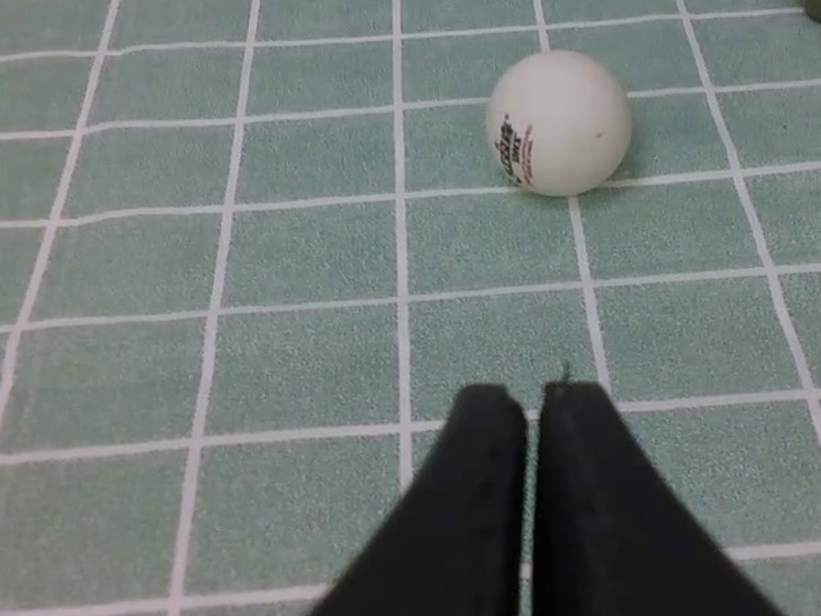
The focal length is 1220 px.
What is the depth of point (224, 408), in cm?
28.4
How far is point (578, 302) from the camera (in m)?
0.310
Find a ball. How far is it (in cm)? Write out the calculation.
Position in the image: (556, 106)
Edge pixels: (485, 123), (631, 123)
Apparent size = 631 − 485 = 146 px
Physical size ≈ 3.8 cm
Depth = focal length × physical size ÷ apparent size = 1220 × 3.8 ÷ 146 = 31.8 cm
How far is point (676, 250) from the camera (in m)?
0.324
